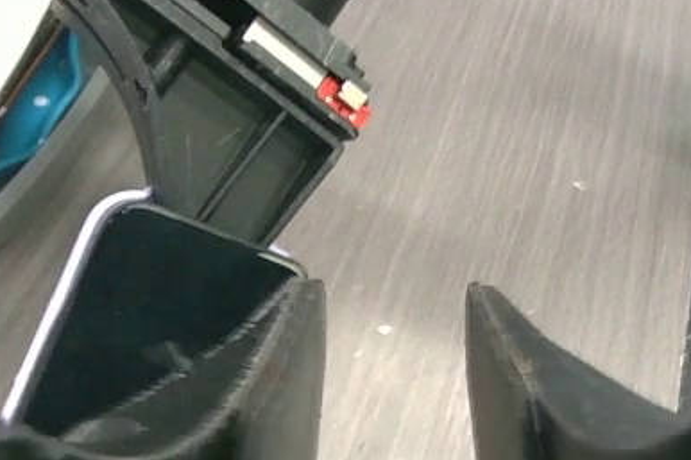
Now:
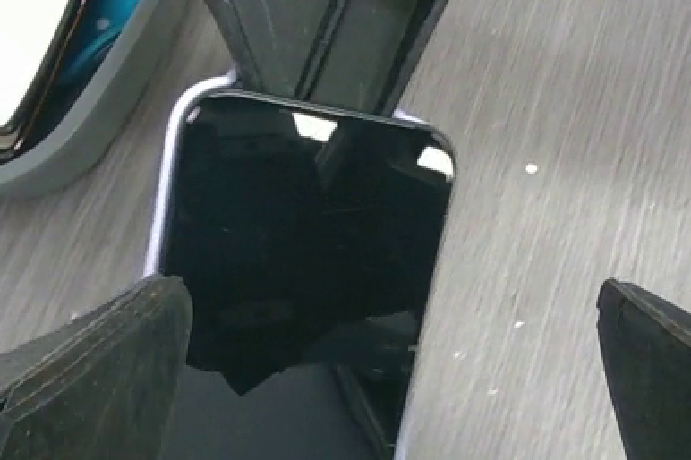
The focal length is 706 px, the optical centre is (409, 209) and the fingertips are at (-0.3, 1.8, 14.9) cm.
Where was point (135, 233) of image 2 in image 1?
out of view
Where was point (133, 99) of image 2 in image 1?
[13, 228]
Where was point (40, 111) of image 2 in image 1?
out of view
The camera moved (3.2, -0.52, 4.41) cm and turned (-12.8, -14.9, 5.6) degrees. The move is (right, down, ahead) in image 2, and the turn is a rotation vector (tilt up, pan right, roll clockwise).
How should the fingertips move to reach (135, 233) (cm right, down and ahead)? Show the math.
Same point in image 1: out of view, so can't triangulate
Depth by eye ≈ 35.6 cm
Right of the camera = (x − centre x) × depth ÷ focal length = (135 − 409) × 35.6 ÷ 706 = -13.8 cm
Down from the camera = (y − centre y) × depth ÷ focal length = (233 − 209) × 35.6 ÷ 706 = 1.2 cm
From the fingertips = (right, down, depth) − fingertips = (-13.8, 1.2, 35.6) − (-0.3, 1.8, 14.9) = (-13.5, -0.6, 20.7) cm
Between the fingers? no
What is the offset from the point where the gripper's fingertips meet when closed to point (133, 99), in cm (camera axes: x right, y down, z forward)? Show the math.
Same point in image 1: (13, 228)
Lens distortion: small
With the camera's turn undone = (13, 228) rotated by (12.8, 14.9, -5.6) degrees = (221, 101)
Shift in x = 221 − 133 = 88 px
Pixels from centre = 221 − 409 = -188 px
Depth = (focal length × move right − pixels from centre × move ahead) ÷ shift = (706 × 3.2 − (-188) × 4.41) ÷ 88 = (2259.2 − (-829.08)) ÷ 88 = 3088.28 ÷ 88 = 35.1 cm
Right of the camera = (x − centre x) × depth ÷ focal length = (133 − 409) × 35.1 ÷ 706 = -13.7 cm
Down from the camera = (y − centre y) × depth ÷ focal length = (99 − 209) × 35.1 ÷ 706 = -5.5 cm
From the fingertips = (right, down, depth) − fingertips = (-13.7, -5.5, 35.1) − (-0.3, 1.8, 14.9) = (-13.4, -7.3, 20.2) cm
Between the fingers? no
